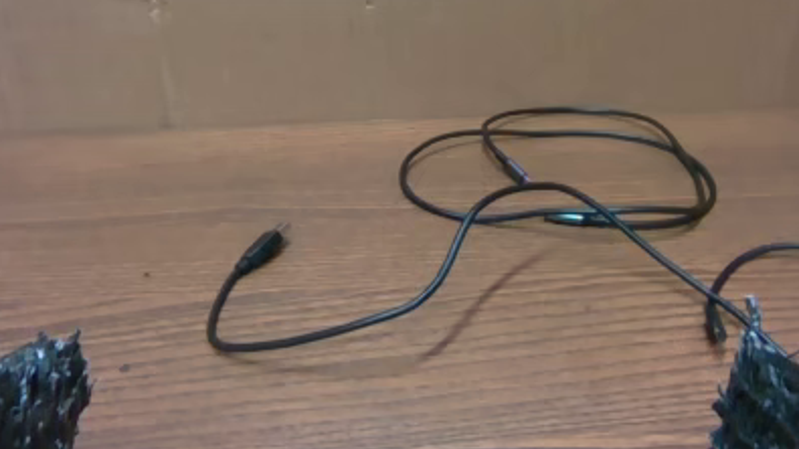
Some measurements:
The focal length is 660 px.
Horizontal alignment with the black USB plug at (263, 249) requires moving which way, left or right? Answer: left
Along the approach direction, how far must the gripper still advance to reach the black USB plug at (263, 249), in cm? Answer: approx. 28.9 cm
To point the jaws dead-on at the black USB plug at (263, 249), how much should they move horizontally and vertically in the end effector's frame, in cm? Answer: left by 9.7 cm, down by 17.6 cm
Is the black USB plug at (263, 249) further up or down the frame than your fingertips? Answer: up
